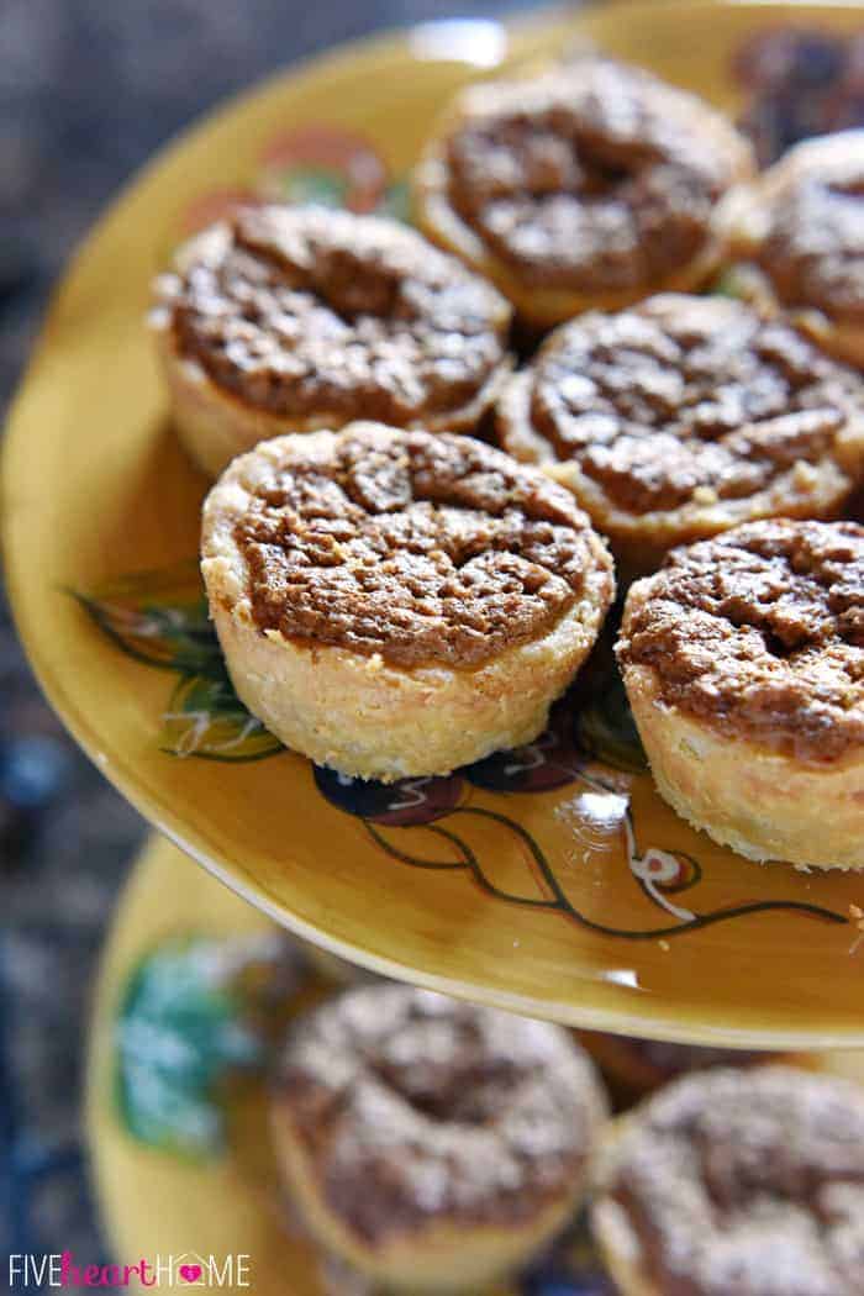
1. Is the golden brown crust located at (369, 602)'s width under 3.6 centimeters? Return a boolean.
False
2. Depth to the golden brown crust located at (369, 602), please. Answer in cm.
26.7
